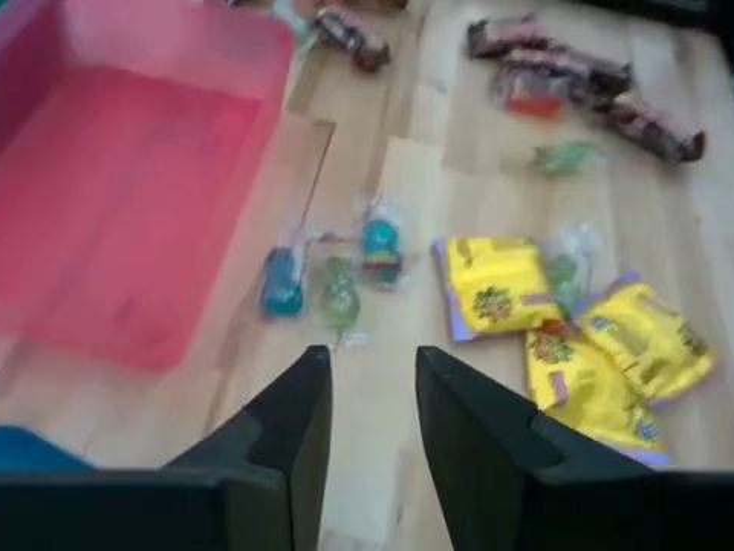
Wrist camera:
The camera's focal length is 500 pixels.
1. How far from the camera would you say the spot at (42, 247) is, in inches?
about 11.4 inches
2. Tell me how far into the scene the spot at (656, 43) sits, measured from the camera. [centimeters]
about 53.8 centimeters
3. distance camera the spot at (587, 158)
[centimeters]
about 41.7 centimeters
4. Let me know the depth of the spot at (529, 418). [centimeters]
about 7.3 centimeters
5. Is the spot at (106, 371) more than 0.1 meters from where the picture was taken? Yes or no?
yes
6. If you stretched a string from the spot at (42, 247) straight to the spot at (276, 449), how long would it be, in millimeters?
about 300 millimeters
